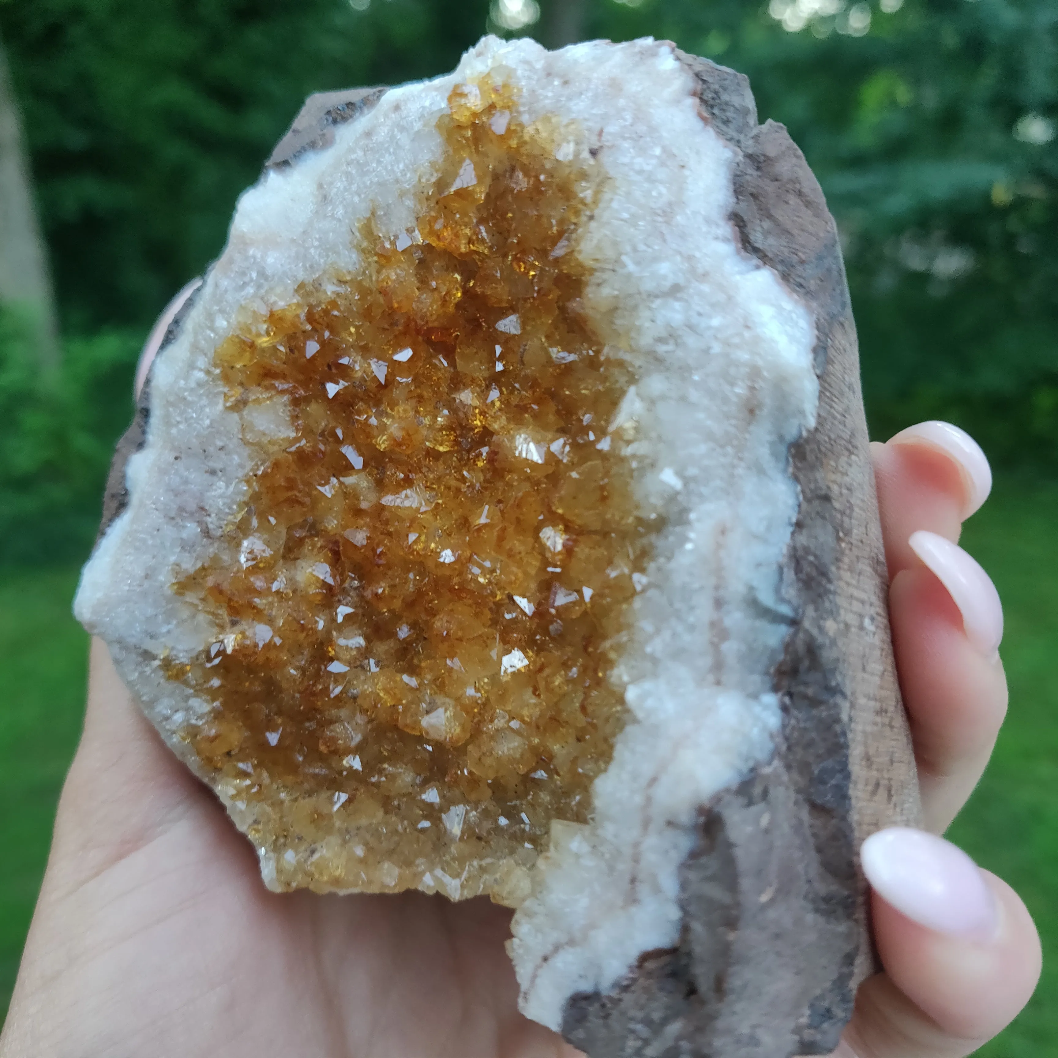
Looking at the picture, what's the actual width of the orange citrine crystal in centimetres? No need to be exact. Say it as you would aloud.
Four centimetres
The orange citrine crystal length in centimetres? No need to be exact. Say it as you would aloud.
Eight centimetres
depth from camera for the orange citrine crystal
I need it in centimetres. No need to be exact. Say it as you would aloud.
Fourteen centimetres
